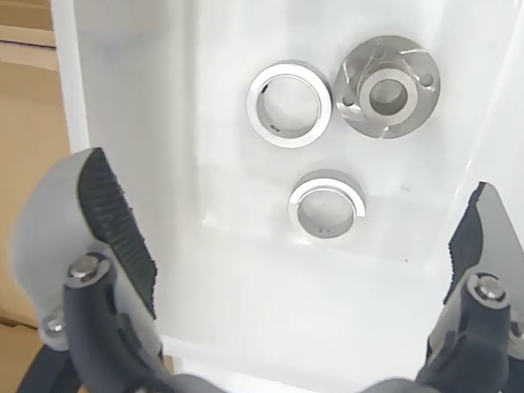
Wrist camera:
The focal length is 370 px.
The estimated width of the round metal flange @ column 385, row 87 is 5.5 centimeters.
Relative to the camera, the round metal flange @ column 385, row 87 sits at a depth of 19.0 centimeters.
